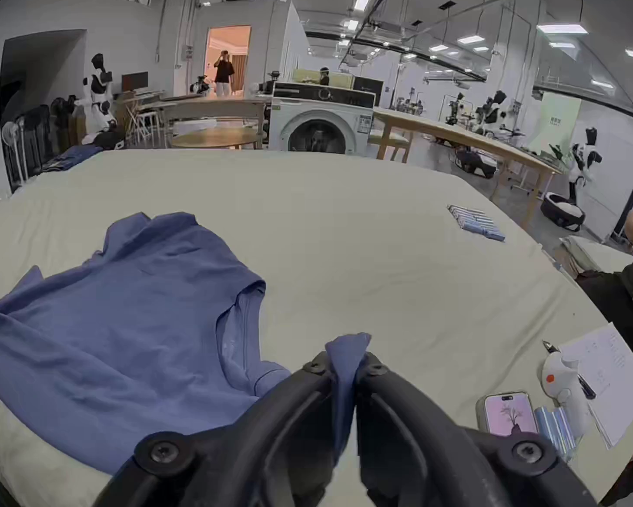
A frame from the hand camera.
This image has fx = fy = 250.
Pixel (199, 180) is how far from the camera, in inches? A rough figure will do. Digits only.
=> 24
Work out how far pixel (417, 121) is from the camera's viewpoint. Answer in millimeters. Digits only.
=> 1240
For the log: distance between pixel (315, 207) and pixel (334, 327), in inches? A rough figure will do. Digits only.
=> 12
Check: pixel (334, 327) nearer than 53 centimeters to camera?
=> yes
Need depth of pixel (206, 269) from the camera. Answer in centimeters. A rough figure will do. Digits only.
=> 33
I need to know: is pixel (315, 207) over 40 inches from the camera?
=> no
